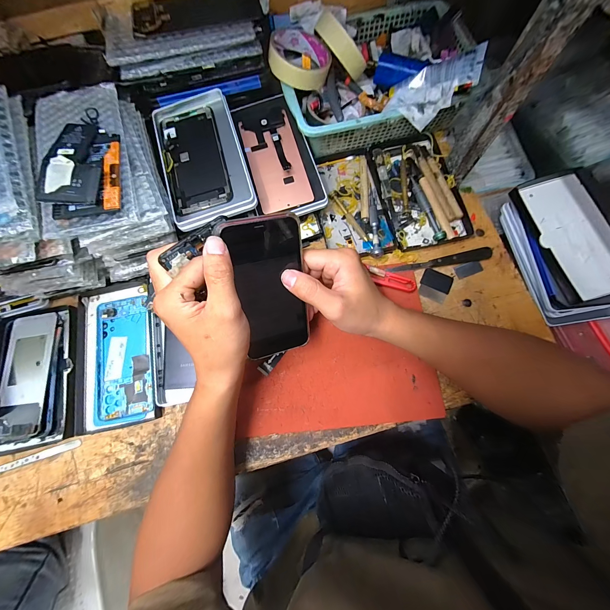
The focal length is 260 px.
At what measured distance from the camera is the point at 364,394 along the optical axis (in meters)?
0.33

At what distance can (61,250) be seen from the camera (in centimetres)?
28.6

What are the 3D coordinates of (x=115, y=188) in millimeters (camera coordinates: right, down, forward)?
(-190, -117, 260)

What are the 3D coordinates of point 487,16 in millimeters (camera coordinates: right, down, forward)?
(335, -530, 477)

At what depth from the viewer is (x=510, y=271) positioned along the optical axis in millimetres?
351

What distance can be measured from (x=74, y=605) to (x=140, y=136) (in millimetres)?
878

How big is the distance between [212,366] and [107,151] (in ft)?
0.82

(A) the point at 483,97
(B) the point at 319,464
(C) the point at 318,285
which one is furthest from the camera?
(B) the point at 319,464

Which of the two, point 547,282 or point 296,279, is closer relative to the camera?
point 296,279

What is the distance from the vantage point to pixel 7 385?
1.132ft

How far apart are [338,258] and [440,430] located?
412mm

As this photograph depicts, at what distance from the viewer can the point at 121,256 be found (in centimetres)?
32.6

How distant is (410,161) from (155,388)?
1.588 feet

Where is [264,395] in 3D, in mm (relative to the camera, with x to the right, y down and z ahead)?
(-51, 115, 330)

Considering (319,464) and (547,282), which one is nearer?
(547,282)

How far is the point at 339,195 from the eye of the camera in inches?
15.43

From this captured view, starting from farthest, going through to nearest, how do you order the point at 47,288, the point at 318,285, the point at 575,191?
the point at 575,191, the point at 47,288, the point at 318,285

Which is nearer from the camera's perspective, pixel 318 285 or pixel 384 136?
pixel 318 285

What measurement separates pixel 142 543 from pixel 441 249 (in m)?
0.49

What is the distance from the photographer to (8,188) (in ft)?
0.83

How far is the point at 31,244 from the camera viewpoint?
0.879 ft

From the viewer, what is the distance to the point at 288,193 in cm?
35.1

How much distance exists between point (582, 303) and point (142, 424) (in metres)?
0.57
